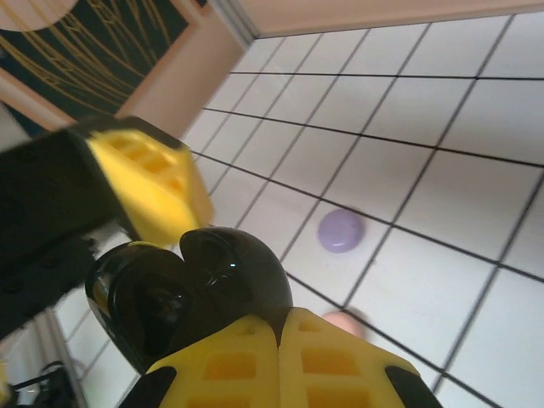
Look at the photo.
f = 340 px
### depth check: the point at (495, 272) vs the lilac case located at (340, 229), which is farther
the lilac case located at (340, 229)

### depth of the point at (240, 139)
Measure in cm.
58.1 centimetres

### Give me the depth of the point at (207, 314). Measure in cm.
8.3 centimetres

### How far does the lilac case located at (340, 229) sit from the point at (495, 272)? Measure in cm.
14.2 centimetres

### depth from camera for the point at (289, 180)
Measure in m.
0.465 metres

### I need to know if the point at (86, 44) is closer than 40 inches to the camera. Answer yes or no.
yes

